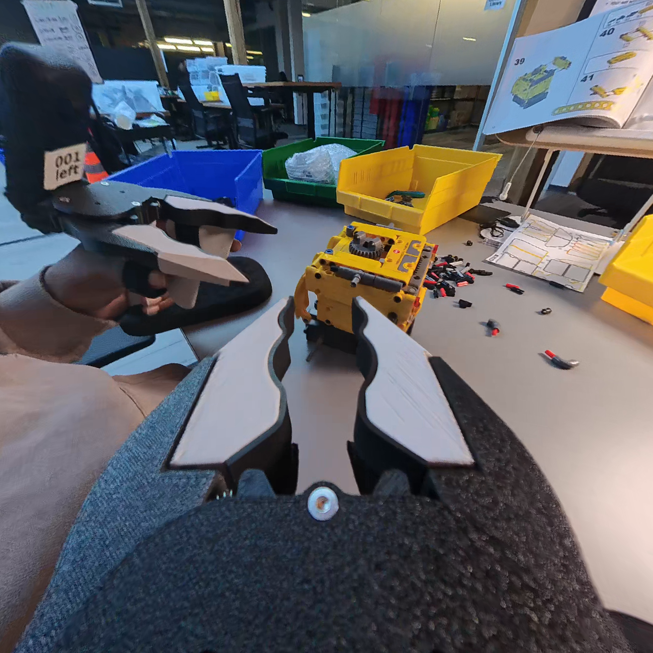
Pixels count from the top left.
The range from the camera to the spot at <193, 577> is 1.7 inches.
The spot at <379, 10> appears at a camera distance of 149.4 inches.
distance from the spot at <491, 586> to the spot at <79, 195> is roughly 12.1 inches
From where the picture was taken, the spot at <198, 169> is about 25.7 inches away.
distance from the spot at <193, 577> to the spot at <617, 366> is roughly 15.1 inches
